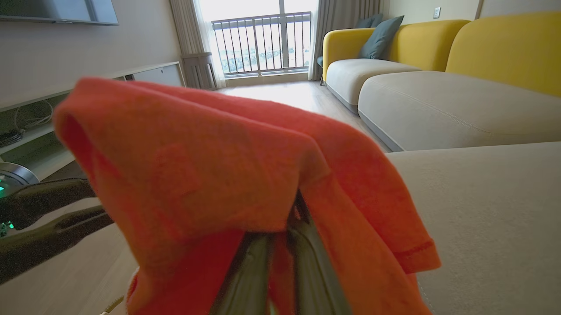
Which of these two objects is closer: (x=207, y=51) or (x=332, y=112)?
(x=332, y=112)

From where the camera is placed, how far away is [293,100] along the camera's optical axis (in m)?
2.45

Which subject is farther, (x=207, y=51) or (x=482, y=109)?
(x=207, y=51)

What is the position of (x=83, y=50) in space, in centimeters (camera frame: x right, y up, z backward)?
(-149.3, 80.7, -158.3)

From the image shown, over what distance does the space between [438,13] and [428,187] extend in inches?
95.79

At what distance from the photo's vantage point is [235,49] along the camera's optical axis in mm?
3543

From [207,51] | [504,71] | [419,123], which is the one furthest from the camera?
[207,51]

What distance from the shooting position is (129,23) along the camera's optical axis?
2.10 metres

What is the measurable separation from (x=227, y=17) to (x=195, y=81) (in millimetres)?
1148

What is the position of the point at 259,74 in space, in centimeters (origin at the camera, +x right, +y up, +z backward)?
(-34.6, 139.0, -364.4)

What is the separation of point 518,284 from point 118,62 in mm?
2626

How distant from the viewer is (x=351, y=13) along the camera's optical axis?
122.47 inches

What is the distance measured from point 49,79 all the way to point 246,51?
272.6 cm

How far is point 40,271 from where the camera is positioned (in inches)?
28.50

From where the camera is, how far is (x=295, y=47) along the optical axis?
3566 millimetres

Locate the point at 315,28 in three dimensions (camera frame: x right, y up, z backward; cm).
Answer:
(54.1, 192.7, -321.8)

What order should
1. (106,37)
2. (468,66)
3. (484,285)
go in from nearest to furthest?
(484,285) < (468,66) < (106,37)

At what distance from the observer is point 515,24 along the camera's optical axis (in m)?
1.01

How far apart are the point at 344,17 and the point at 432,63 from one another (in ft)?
6.89

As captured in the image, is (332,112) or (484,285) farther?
(332,112)

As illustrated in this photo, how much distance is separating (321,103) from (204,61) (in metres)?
1.91

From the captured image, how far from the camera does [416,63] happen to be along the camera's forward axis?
5.660 ft

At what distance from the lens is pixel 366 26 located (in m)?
2.91
